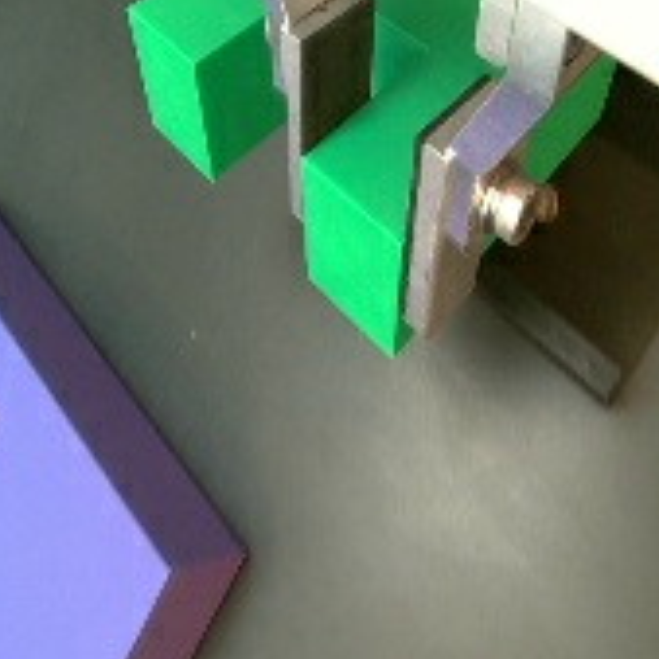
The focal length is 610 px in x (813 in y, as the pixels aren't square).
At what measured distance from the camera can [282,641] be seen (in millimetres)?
246

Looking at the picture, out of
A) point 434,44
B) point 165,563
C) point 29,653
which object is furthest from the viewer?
point 29,653

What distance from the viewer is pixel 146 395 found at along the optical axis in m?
0.290

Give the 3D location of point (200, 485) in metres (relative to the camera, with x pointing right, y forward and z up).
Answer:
(-0.057, 0.271, -0.052)

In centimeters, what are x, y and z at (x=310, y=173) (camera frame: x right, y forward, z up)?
(-0.5, 15.1, 2.8)

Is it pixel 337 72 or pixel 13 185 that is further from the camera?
pixel 13 185

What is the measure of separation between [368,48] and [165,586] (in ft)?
0.489

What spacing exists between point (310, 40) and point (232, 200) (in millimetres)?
150

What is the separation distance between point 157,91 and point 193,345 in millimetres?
109

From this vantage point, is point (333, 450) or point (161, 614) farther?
point (333, 450)

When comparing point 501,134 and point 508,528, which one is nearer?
point 501,134

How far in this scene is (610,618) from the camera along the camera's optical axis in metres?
0.199

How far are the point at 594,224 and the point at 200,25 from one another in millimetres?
137

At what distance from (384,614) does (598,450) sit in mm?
91

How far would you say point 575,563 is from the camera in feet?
0.674

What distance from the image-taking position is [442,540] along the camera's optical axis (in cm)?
22.5

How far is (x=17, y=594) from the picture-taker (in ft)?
0.777

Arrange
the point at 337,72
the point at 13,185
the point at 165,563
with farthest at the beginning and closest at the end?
the point at 13,185, the point at 165,563, the point at 337,72

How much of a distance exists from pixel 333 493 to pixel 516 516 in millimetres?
72

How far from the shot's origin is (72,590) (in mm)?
226

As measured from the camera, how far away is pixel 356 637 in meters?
0.234

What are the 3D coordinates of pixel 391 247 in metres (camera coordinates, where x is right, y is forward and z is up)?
(0.014, 0.139, 0.014)

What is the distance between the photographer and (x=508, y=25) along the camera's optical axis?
107 millimetres
